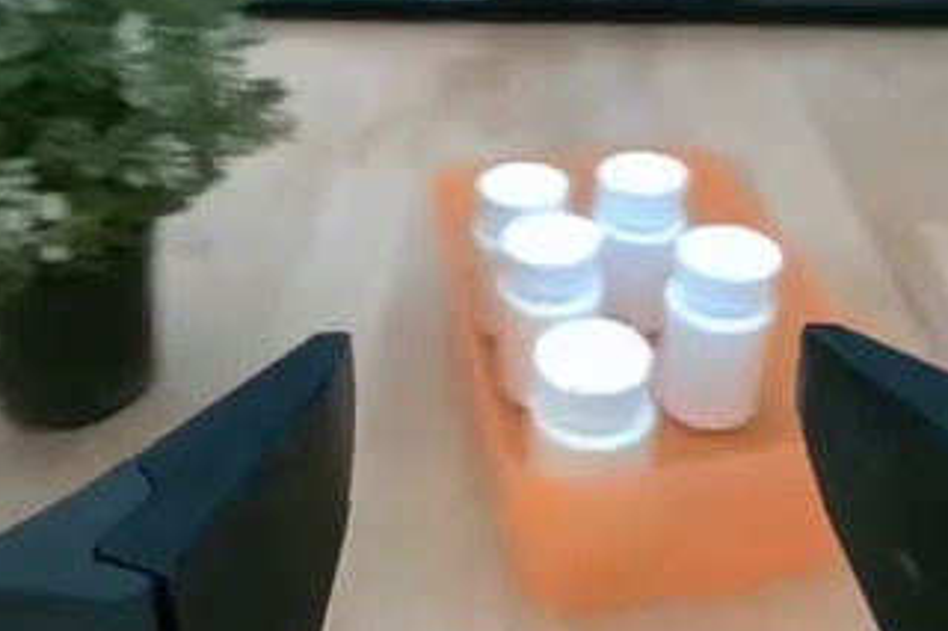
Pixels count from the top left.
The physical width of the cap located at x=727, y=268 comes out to 3.3 cm.
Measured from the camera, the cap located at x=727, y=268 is 33.7 cm away.
